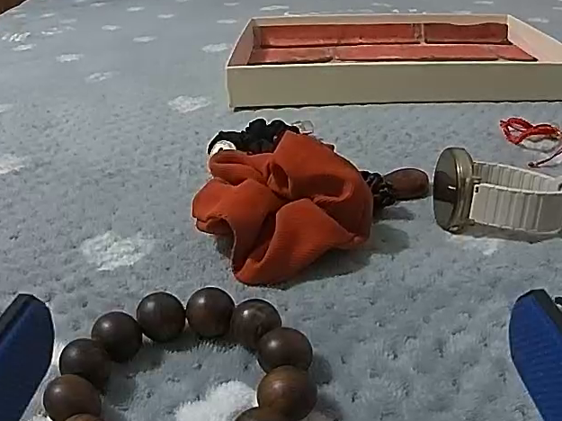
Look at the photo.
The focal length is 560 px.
If the orange scrunchie at column 289, row 205 and the cream-strapped watch at column 504, row 197 swapped places, on which side of the orange scrunchie at column 289, row 205 would the cream-strapped watch at column 504, row 197 then be in the image, left or right?
Answer: Left
Which half of the photo should I crop off to keep the cream-strapped watch at column 504, row 197, right or left?
Answer: Left
If this photo were cropped to just its right half, would most of the shallow beige tray at column 559, row 75 survive the crop?
Answer: Yes
